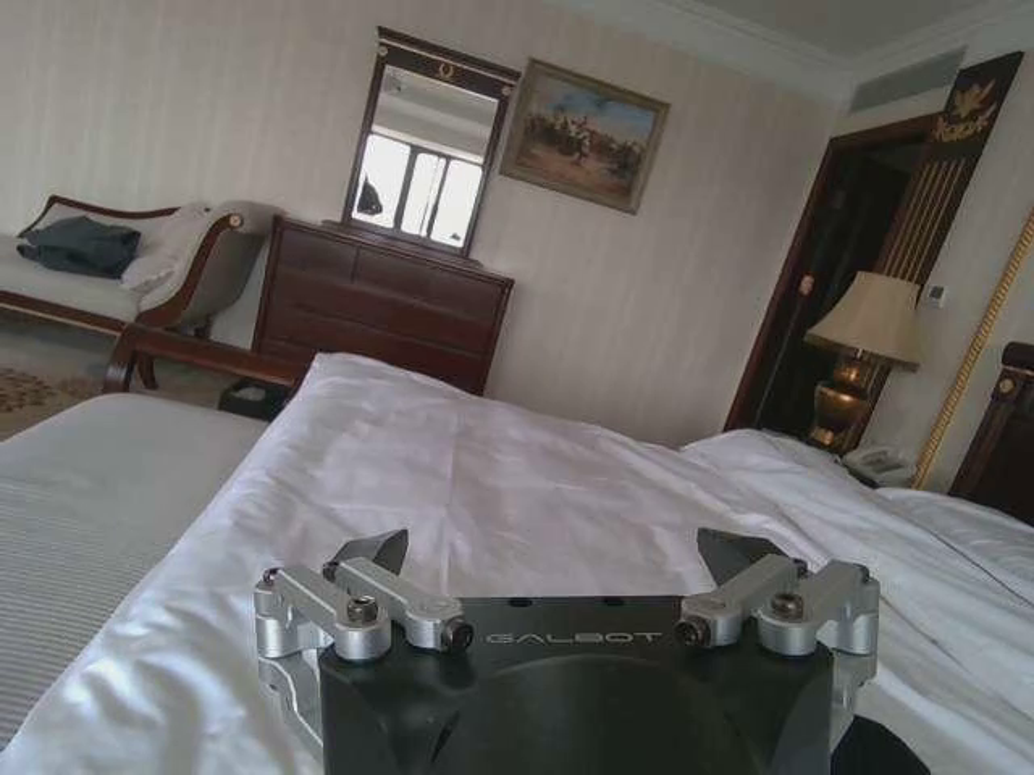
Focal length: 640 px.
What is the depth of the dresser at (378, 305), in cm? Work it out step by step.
True span ≈ 113.7 cm
Edges: (264, 285), (499, 327)
Span in the image = √((499 − 264)² + (327 − 285)²) = 239 px
Depth = focal length × true span ÷ span in the image = 640 × 113.7 ÷ 239 = 304.5 cm
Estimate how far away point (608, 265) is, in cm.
364.4
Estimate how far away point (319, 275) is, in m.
3.013
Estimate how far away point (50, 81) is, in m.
3.092
